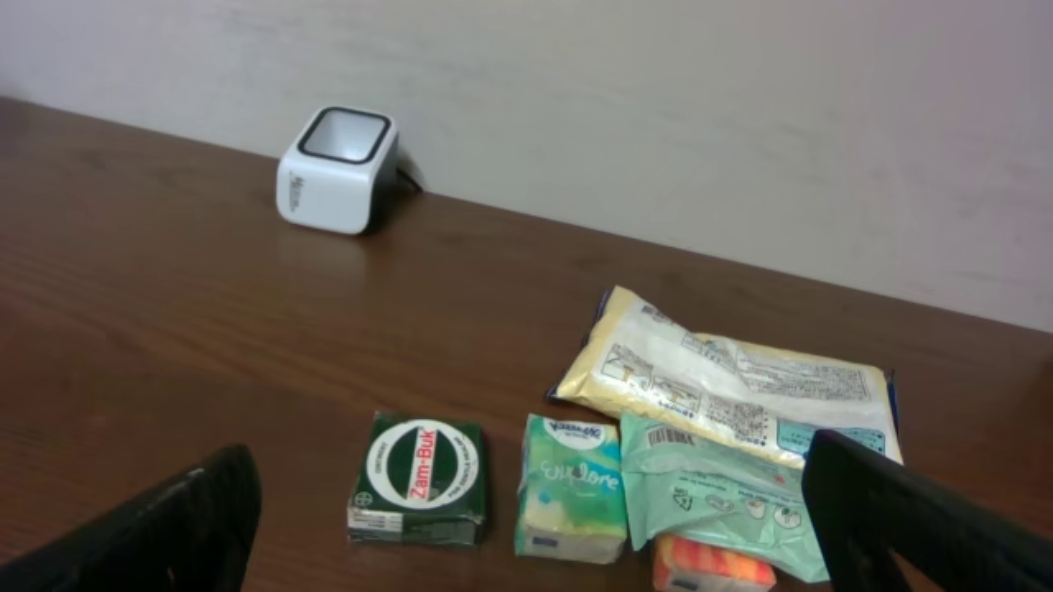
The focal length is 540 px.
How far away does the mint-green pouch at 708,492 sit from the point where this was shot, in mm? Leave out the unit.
243
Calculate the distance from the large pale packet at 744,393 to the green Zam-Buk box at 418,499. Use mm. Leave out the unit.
216
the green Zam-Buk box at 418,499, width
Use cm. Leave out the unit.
5.9
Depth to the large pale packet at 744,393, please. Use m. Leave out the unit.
0.343
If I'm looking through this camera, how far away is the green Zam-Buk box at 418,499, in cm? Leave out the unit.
24.7
